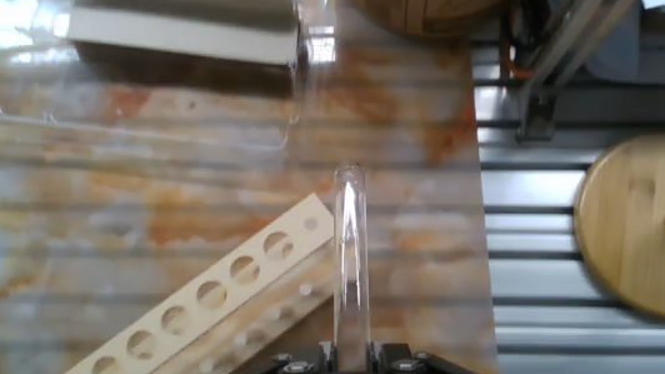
How far away from the viewer does the spot at (476, 118) sit? Report lengths in centimeters. Reply in plain English.
Around 50.5 cm.
does the camera sit more than 100 cm from the spot at (109, 56)
No
So how far away from us is the spot at (4, 105) in this picture? Report lengths in centimeters. Reply in plain English.
About 53.3 cm from the camera.
What is the depth value of the spot at (28, 115)? Report lengths in centimeters. Reply in plain English.
About 52.9 cm.
Checking: how far is the spot at (4, 105) from the spot at (109, 56)? Report lengths in centimeters. Reply in plain English.
Best guess: 10.3 cm.
Estimate the camera's range to the spot at (148, 48). Report lengths in centimeters. Reply in plain English.
The spot at (148, 48) sits about 49.9 cm away.
What is the distance between the camera and the spot at (623, 155)? Report lengths in centimeters. Reply in plain English.
It's about 47.6 cm away.
how far between the spot at (443, 165) and the spot at (476, 118)
Report lengths in centimeters. Reply in plain English.
My estimate is 5.5 cm.
